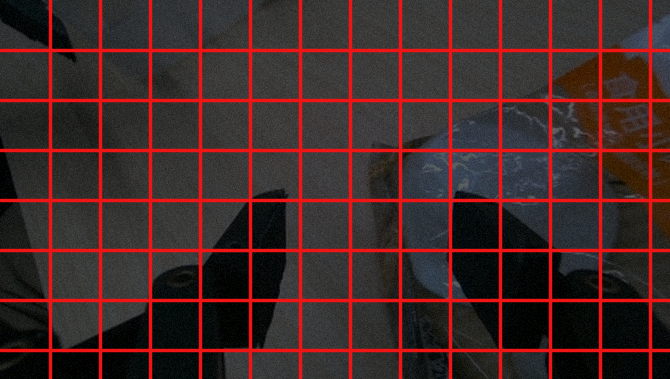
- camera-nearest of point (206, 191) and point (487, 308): point (487, 308)
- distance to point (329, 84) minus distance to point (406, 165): 79 mm
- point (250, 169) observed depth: 222 mm
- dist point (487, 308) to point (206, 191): 185 mm
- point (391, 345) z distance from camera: 156 mm
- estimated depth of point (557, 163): 139 mm
